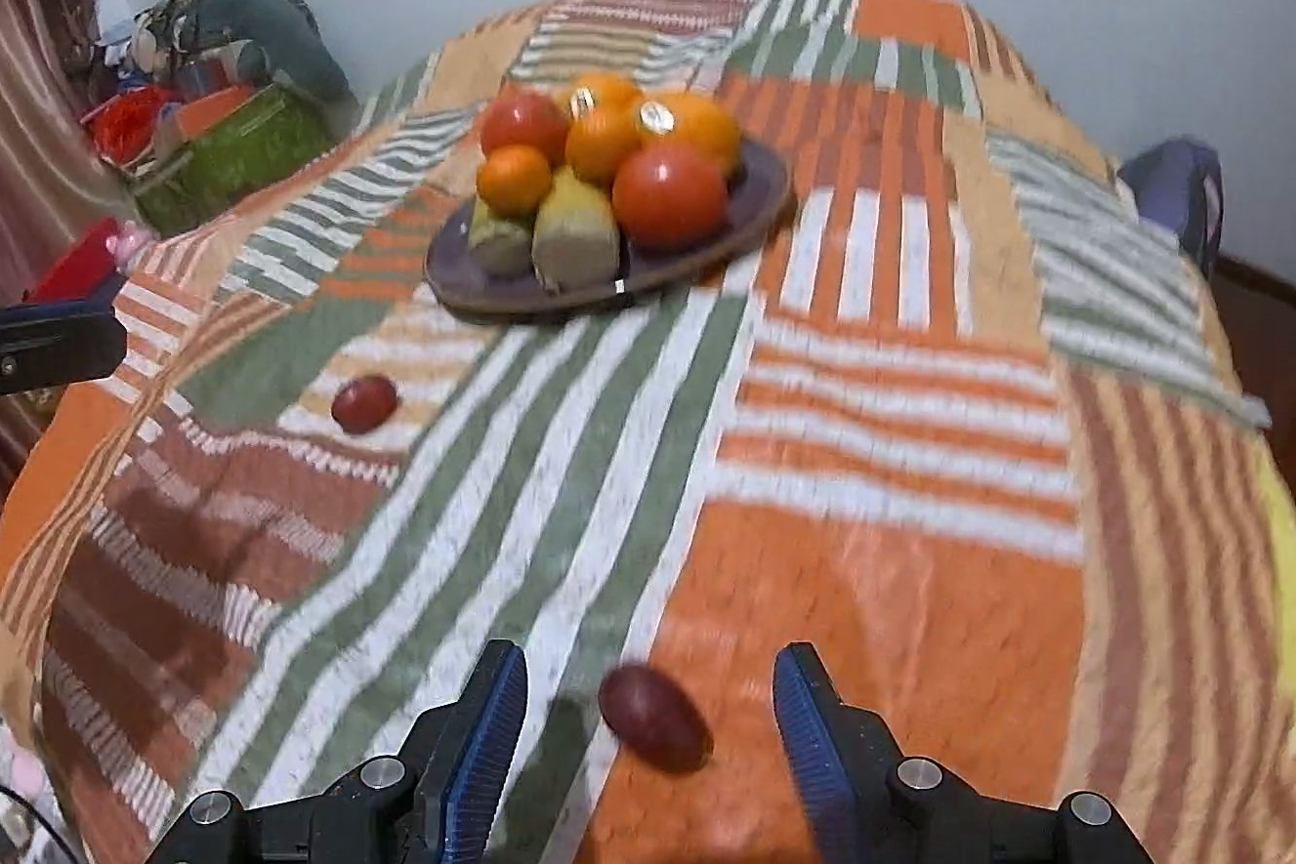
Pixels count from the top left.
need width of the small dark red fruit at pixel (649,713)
1.8 centimeters.
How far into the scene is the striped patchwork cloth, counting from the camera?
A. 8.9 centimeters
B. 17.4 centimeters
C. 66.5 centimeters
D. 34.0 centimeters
B
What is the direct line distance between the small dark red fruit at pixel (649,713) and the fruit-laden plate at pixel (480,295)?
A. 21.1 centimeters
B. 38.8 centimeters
A
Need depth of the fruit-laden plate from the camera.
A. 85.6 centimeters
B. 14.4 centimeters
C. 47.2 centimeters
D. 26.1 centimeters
D
